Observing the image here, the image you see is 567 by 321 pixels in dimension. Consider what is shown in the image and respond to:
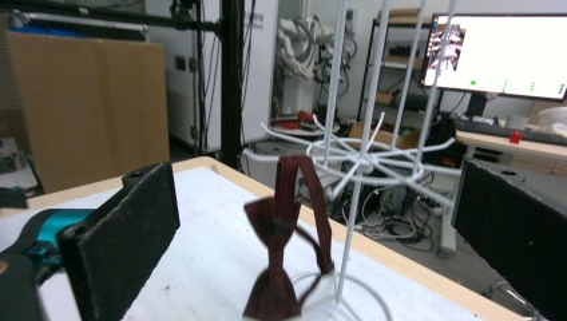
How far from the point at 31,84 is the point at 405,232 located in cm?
225.1

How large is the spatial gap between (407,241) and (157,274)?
158.2cm

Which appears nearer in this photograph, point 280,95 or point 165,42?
point 165,42

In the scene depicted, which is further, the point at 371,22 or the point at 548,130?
the point at 371,22

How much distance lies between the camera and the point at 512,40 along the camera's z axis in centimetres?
130.2

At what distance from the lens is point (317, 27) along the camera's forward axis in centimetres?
331.3

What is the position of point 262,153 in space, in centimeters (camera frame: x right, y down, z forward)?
(-19.8, -7.8, 284.8)

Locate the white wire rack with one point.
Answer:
(355, 161)

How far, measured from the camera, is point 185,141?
2541 mm

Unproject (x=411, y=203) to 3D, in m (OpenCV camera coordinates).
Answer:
(0.786, 0.263, 1.774)

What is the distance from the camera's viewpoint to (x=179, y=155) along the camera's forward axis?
2446 mm

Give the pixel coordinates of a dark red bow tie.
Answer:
(277, 261)

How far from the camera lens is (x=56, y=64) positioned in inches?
62.81

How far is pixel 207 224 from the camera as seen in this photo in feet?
1.623

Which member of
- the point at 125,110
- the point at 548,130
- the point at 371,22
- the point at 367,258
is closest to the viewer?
the point at 367,258

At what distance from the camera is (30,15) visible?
65.70 inches

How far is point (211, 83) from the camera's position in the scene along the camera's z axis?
77.92 inches

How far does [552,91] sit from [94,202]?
5.795ft

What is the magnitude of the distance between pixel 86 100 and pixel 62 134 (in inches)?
9.38
